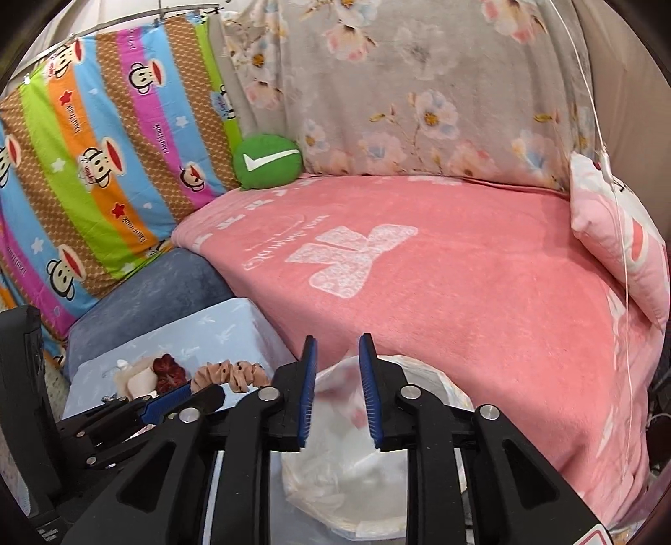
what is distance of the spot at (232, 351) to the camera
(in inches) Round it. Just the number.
18
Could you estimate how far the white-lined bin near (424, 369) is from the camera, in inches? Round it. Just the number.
13
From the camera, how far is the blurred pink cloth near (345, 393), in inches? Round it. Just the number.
15
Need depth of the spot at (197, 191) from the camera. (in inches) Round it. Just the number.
41
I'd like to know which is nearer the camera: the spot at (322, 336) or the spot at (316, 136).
spot at (322, 336)
